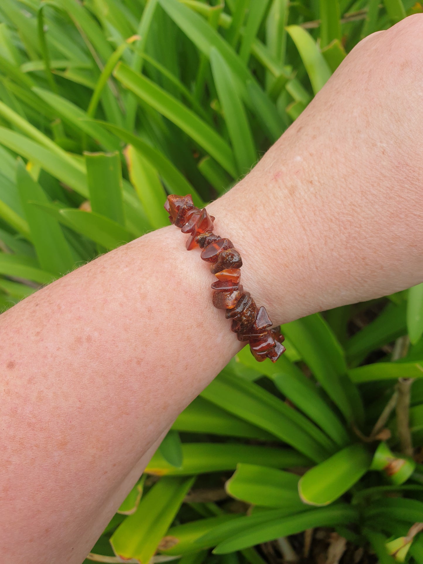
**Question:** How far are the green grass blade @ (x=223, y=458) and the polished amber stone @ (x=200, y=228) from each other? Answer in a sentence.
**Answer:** In the real scene, the green grass blade @ (x=223, y=458) and the polished amber stone @ (x=200, y=228) are separated by 12.5cm, point to point.

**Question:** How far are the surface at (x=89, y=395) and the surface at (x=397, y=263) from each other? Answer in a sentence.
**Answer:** In the real scene, the surface at (x=89, y=395) and the surface at (x=397, y=263) are separated by 11.2cm, point to point.

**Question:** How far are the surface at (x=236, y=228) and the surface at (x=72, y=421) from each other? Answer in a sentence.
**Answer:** In the real scene, the surface at (x=236, y=228) and the surface at (x=72, y=421) are separated by 8.9cm, point to point.

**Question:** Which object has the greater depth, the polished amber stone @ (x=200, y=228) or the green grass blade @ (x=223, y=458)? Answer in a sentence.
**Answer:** Seen from the camera, of the polished amber stone @ (x=200, y=228) and the green grass blade @ (x=223, y=458) the further one is the green grass blade.

